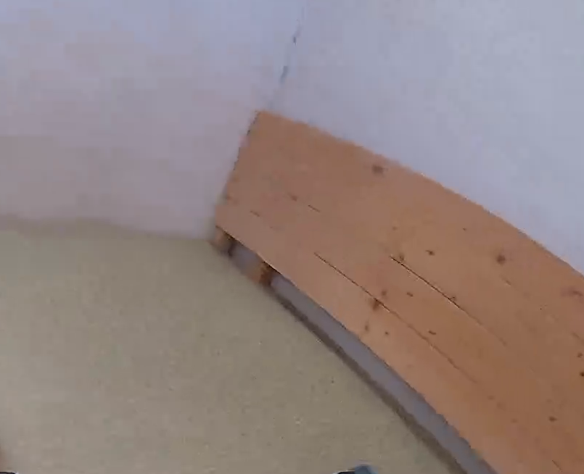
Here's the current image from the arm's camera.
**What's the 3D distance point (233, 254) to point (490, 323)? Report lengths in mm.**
822 millimeters

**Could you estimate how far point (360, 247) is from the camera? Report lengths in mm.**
1037 millimeters

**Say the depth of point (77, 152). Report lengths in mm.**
1044 millimeters

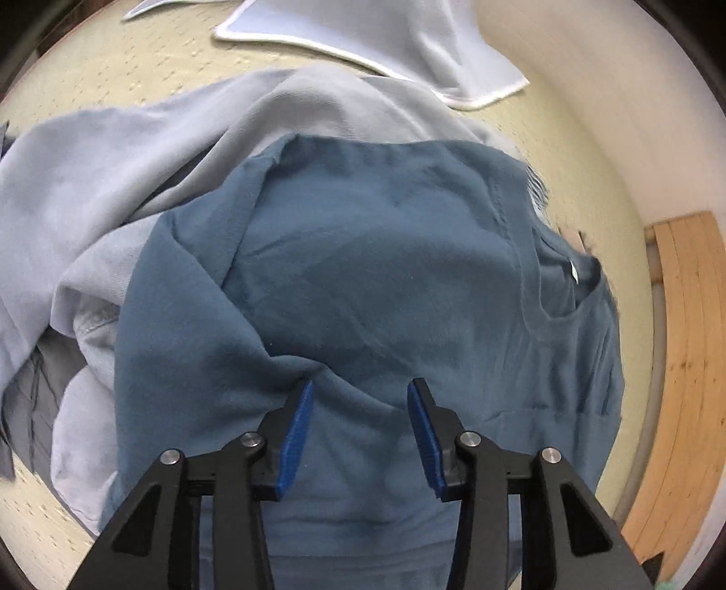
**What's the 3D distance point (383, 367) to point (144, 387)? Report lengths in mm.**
106 millimeters

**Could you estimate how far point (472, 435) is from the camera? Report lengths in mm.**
74 millimeters

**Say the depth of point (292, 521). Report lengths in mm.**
107 millimeters

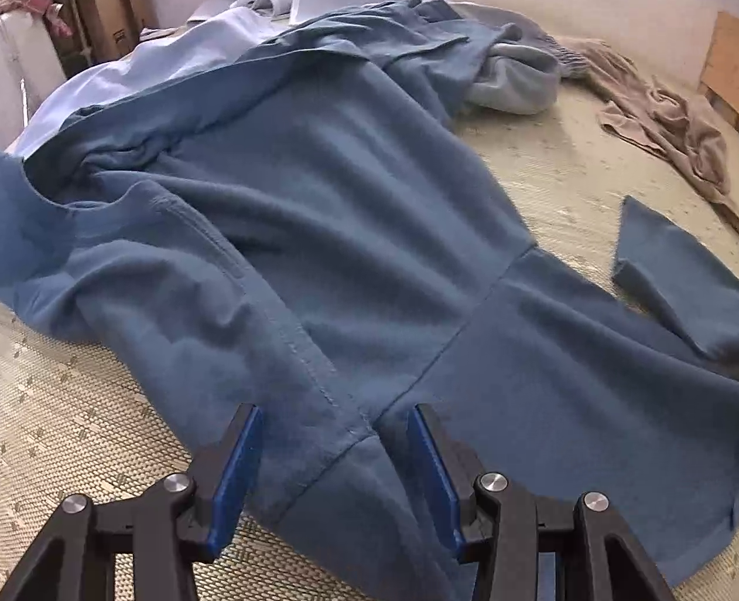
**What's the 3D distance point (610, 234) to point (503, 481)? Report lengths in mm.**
209 millimeters

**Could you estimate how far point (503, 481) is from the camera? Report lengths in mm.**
76 millimeters

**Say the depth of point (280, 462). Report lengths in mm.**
107 millimeters

